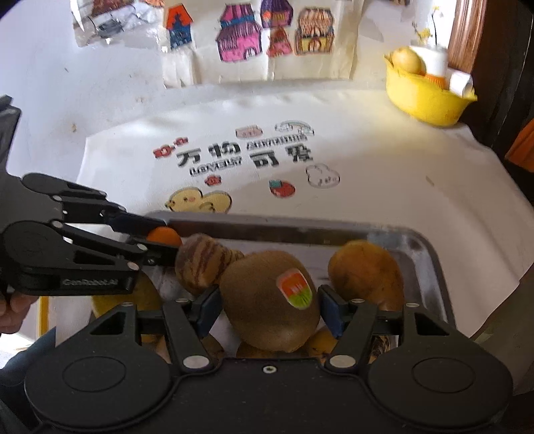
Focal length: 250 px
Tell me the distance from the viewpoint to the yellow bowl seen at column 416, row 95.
34 cm
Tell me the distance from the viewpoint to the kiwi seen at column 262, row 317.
11 cm
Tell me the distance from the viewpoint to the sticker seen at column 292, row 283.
12 cm
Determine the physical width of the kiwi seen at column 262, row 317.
5 cm
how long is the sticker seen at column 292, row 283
2 cm
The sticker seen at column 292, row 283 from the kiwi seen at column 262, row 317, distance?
2 cm
